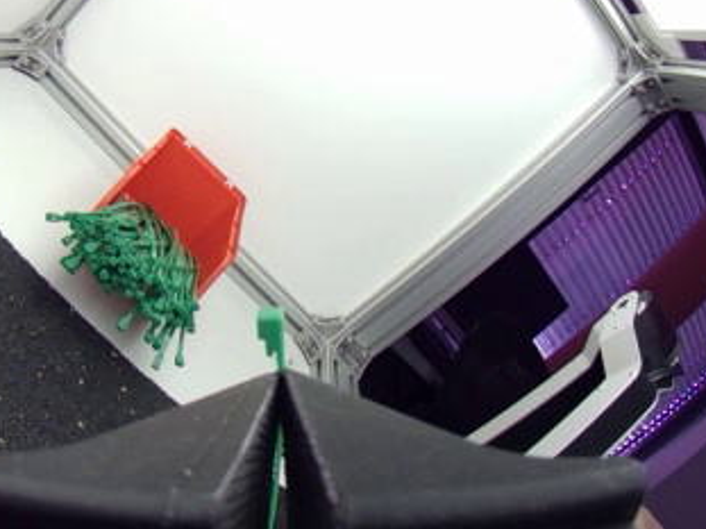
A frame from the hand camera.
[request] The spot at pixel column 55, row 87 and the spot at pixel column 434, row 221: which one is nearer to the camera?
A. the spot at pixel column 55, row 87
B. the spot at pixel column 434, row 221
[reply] A.
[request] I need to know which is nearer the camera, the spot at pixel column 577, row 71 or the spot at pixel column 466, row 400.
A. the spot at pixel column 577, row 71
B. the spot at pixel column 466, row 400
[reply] A.
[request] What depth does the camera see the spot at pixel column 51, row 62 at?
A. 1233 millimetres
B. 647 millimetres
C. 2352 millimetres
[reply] B.
